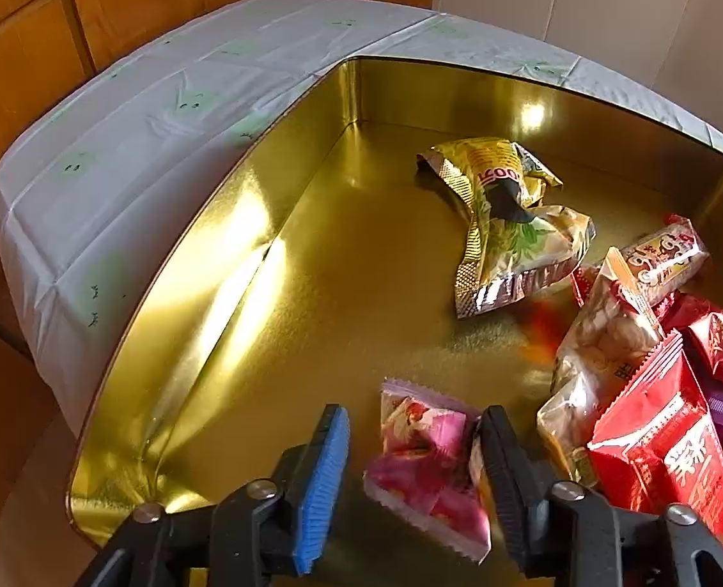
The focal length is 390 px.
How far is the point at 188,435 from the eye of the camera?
0.458 ft

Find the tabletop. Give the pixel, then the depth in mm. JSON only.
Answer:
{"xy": [158, 109], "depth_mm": 294}

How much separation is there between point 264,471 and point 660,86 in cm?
138.5

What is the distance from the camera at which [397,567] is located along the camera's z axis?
11.1cm

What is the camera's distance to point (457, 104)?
0.223 m

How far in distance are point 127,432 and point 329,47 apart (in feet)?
1.222

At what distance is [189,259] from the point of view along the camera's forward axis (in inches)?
5.47

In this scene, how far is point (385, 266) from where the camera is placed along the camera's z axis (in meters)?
0.183

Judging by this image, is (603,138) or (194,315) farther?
(603,138)

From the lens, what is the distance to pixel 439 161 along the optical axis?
202 millimetres

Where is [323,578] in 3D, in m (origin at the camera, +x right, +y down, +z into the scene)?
(-0.016, 0.098, 0.110)

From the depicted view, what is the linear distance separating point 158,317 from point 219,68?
1.048 ft

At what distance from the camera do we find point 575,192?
0.207 metres

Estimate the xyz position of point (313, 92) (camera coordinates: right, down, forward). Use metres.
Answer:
(-0.029, -0.109, 0.193)

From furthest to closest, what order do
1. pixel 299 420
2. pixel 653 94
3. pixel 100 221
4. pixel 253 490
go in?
1. pixel 653 94
2. pixel 100 221
3. pixel 299 420
4. pixel 253 490

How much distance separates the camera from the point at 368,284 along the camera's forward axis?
0.583ft

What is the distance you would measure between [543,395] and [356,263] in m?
0.102

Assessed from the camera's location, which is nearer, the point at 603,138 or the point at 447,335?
the point at 447,335
